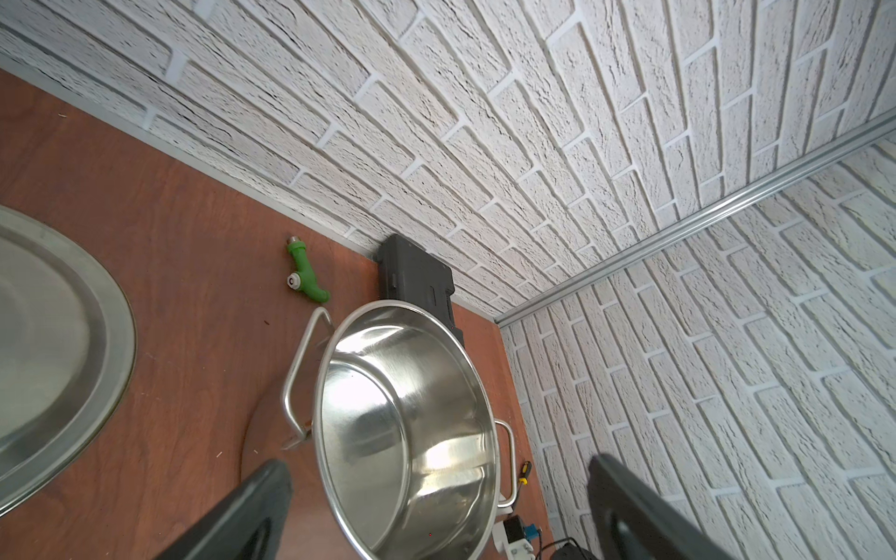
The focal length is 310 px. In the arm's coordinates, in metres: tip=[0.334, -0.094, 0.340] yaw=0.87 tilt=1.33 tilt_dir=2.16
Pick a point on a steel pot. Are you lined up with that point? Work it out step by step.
Steel pot: pixel (390, 456)
Where the gripper would land, going straight down: (136, 544)
Error right in the picture ≈ 0.252 m
Error up in the picture ≈ 0.115 m
Picture right, in the arm's axes = (cos(yaw), sin(yaw)) = (cos(0.87), sin(0.87)) = (0.645, 0.764)
Picture up, in the arm's axes = (-sin(yaw), cos(yaw)) = (-0.764, 0.645)
Move = error right · picture right + error up · picture up = 0.252 · (0.645, 0.764) + 0.115 · (-0.764, 0.645) = (0.075, 0.267) m
Goal = tip + move = (0.334, -0.094) + (0.075, 0.267) = (0.409, 0.173) m
Distance to move = √(0.075² + 0.267²) = 0.277 m
Lined up (within 0.02 m)? 0.277 ≥ 0.02, so no
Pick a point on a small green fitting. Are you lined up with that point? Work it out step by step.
Small green fitting: pixel (303, 281)
Where the gripper would land, going straight down: (136, 544)
Error right in the picture ≈ 0.041 m
Error up in the picture ≈ 0.290 m
Picture right, in the arm's axes = (cos(yaw), sin(yaw)) = (cos(0.87), sin(0.87)) = (0.645, 0.764)
Picture up, in the arm's axes = (-sin(yaw), cos(yaw)) = (-0.764, 0.645)
Move = error right · picture right + error up · picture up = 0.041 · (0.645, 0.764) + 0.290 · (-0.764, 0.645) = (-0.195, 0.218) m
Goal = tip + move = (0.334, -0.094) + (-0.195, 0.218) = (0.139, 0.124) m
Distance to move = √((-0.195)² + 0.218²) = 0.292 m
Lined up (within 0.02 m)? 0.292 ≥ 0.02, so no
